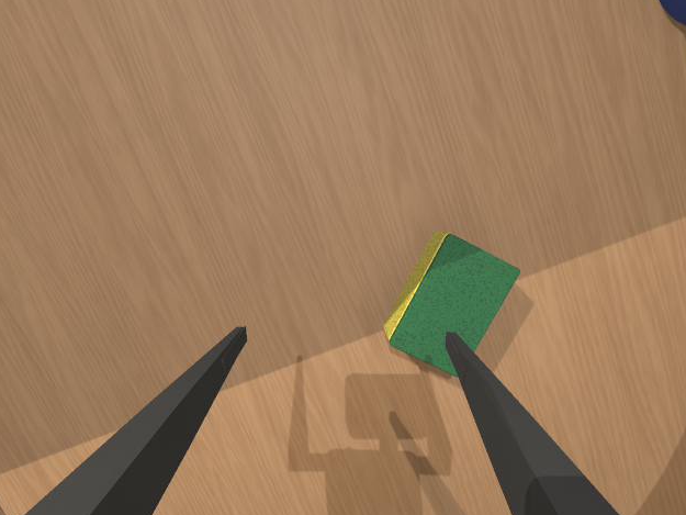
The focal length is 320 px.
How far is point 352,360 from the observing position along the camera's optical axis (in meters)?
0.27

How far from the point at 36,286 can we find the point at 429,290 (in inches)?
11.96

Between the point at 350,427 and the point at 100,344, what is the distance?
21.9 centimetres

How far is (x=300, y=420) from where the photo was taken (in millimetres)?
280

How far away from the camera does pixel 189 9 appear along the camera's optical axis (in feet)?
0.76

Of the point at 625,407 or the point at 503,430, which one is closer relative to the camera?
the point at 503,430

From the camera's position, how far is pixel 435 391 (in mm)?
279

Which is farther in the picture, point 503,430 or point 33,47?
point 33,47

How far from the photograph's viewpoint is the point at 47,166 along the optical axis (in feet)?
0.80

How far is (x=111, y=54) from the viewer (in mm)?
235

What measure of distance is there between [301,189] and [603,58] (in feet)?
0.81

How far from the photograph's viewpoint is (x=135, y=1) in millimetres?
230

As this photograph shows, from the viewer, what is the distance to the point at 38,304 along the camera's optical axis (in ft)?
0.85

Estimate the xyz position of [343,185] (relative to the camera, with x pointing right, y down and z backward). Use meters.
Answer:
(0.000, -0.056, -0.252)

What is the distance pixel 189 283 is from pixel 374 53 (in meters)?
0.23

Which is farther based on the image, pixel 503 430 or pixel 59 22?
pixel 59 22

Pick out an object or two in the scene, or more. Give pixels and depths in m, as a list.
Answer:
- sponge [448,299]: 0.229 m

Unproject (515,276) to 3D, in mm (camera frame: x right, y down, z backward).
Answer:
(121, 13, -228)
